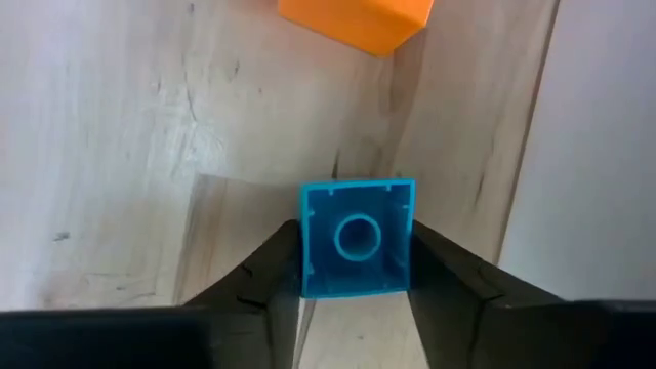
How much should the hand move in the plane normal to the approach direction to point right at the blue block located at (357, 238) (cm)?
Left by 0.1 cm; up by 0.5 cm
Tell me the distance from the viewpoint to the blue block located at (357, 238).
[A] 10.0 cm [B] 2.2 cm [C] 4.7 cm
[A]
